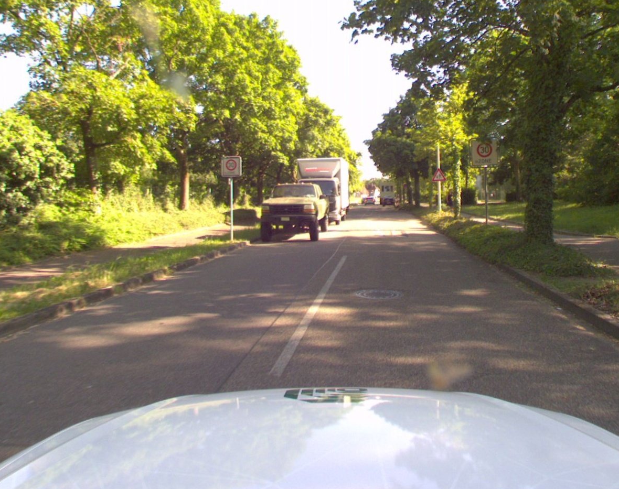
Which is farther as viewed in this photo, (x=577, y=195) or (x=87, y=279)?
(x=577, y=195)

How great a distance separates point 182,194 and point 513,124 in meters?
16.4

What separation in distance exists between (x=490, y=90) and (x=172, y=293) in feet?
31.5

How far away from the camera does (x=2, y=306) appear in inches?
282

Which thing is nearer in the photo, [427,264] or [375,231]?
[427,264]

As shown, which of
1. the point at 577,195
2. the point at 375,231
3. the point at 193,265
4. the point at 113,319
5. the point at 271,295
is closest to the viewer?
the point at 113,319

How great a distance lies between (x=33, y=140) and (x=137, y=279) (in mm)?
6610

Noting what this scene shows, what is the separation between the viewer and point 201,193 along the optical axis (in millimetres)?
30111

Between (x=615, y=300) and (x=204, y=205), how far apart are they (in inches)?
945

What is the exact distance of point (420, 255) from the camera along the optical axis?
1321 cm

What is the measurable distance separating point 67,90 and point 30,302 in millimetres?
10443

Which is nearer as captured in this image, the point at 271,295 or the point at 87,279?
the point at 271,295

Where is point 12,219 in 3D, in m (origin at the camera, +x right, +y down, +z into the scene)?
(-7.86, -0.70, 13.68)

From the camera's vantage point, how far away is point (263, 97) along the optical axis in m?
24.9

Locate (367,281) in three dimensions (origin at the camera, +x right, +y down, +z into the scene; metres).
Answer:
(1.06, 0.62, 9.13)

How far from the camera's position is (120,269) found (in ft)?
31.9

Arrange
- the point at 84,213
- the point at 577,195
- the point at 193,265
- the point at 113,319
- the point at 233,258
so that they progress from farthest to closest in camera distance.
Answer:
the point at 577,195
the point at 84,213
the point at 233,258
the point at 193,265
the point at 113,319

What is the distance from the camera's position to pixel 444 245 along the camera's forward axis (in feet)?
52.0

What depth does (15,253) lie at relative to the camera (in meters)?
12.2

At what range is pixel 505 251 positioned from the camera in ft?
35.8

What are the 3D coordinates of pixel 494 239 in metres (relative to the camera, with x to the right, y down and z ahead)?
(4.93, -0.16, 13.48)

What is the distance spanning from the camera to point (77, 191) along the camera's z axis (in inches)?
655

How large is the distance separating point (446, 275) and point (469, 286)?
109cm
